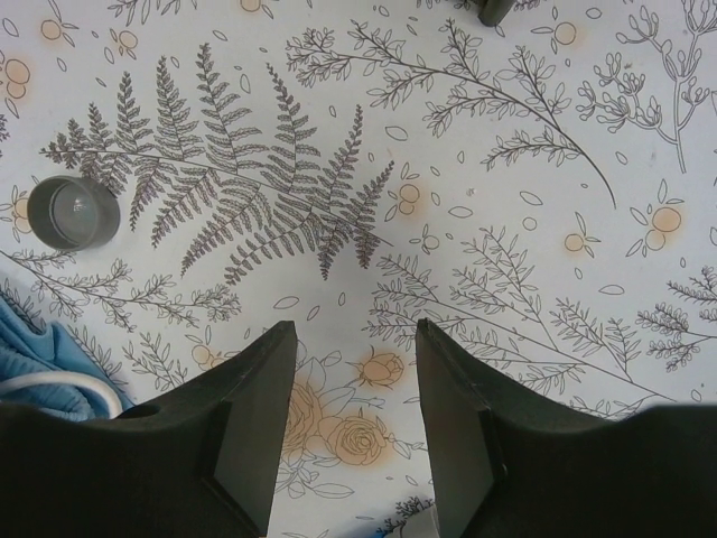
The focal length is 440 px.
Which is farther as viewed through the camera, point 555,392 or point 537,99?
point 555,392

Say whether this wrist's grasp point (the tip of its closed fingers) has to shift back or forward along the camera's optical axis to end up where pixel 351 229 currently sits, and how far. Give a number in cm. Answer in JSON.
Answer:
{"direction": "forward", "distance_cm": 5.2}

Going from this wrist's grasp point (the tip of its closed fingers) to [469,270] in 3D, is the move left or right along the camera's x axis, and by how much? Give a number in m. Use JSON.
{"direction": "right", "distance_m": 0.053}

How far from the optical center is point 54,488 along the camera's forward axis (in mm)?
39

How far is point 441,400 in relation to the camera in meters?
0.103

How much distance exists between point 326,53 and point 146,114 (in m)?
0.085

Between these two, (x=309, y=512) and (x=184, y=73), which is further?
(x=309, y=512)

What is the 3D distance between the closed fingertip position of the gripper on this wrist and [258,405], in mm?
57

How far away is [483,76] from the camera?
189 millimetres

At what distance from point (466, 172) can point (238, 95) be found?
0.349ft

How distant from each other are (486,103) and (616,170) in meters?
0.066

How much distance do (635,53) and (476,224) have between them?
0.098 m

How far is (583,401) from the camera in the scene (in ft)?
0.699

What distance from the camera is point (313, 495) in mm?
225

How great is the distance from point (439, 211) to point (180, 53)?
0.133m

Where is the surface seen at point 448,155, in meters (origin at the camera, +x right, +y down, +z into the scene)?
(0.040, -0.053, 0.195)

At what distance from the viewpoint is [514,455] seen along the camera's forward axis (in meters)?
0.055

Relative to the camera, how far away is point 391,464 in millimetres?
221

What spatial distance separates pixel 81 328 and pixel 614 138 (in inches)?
10.36

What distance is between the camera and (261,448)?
0.326 ft

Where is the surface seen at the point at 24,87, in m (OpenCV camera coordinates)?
(-0.149, -0.083, 0.194)

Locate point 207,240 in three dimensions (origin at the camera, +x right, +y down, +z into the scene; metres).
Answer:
(-0.070, -0.016, 0.204)

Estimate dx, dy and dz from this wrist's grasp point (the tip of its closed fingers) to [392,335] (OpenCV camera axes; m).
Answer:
(0.017, 0.010, 0.060)

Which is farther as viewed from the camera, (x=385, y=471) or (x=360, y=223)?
(x=385, y=471)

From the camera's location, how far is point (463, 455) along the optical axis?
3.26 inches
